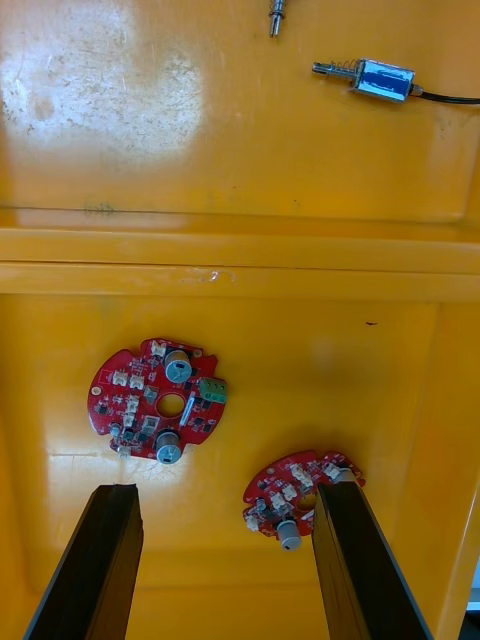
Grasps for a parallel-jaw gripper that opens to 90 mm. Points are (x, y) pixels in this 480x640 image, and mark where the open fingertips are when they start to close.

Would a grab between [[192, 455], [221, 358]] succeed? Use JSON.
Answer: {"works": true}

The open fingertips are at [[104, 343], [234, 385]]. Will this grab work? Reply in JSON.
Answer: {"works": true}

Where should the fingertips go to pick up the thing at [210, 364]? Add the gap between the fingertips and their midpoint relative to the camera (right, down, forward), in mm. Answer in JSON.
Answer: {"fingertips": [[183, 330], [196, 448]], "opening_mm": 90, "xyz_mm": [-27, 56, 267]}

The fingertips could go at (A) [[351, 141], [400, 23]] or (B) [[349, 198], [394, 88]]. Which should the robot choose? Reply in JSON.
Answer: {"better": "A", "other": "finger_hits_object"}

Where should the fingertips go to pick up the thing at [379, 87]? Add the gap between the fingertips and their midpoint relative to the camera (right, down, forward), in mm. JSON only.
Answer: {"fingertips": [[347, 116], [366, 43]], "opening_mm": 38, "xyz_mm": [71, -129, 218]}

